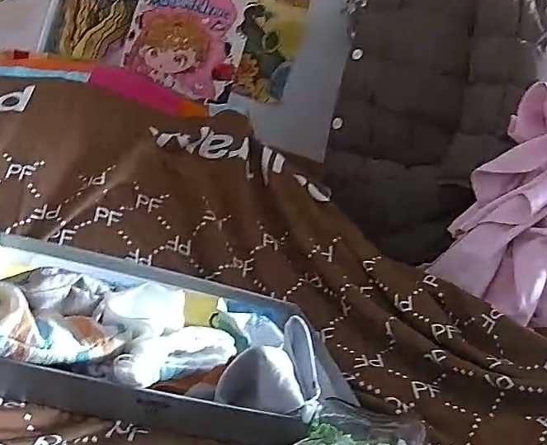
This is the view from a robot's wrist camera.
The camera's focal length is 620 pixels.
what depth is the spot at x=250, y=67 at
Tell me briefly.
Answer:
It's 1.356 m away.
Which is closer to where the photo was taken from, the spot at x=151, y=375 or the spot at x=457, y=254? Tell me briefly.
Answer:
The spot at x=151, y=375 is closer.
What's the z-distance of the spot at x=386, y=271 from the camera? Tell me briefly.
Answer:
Somewhere near 0.772 m.
